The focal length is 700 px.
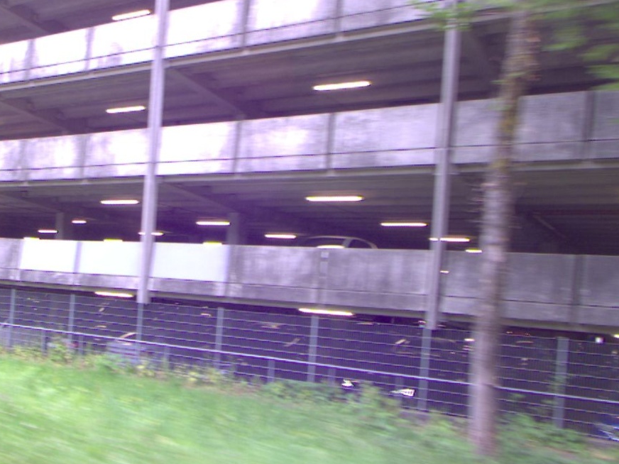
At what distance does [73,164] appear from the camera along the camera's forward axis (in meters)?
19.2

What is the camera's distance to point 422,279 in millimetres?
14380

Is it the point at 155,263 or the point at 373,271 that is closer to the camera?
the point at 373,271

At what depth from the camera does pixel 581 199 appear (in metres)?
17.8

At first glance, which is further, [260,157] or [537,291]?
[260,157]

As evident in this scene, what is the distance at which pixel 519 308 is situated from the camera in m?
13.4

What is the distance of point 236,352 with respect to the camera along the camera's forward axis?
16101 millimetres

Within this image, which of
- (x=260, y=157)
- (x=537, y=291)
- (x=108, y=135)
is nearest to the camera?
(x=537, y=291)

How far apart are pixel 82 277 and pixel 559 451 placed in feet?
42.3

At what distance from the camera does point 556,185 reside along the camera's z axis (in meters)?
15.5

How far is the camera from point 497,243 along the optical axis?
10.2 metres

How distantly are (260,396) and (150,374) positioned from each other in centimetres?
484

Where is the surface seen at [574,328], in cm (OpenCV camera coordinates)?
(476, 171, 1318)

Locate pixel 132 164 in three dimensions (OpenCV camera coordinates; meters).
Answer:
(-4.65, -1.69, 18.18)

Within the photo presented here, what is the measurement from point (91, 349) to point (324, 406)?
855 centimetres

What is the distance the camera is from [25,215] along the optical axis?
3054 cm

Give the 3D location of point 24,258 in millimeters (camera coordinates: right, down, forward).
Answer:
(-8366, 720, 19829)

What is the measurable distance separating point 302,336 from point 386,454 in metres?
7.31

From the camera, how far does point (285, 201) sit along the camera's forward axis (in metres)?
21.5

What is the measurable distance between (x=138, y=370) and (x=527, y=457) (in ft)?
33.0

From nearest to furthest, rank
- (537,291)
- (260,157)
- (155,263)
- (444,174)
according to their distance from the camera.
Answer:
(537,291) < (444,174) < (260,157) < (155,263)

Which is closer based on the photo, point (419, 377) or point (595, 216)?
point (419, 377)

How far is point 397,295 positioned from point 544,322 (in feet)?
9.18
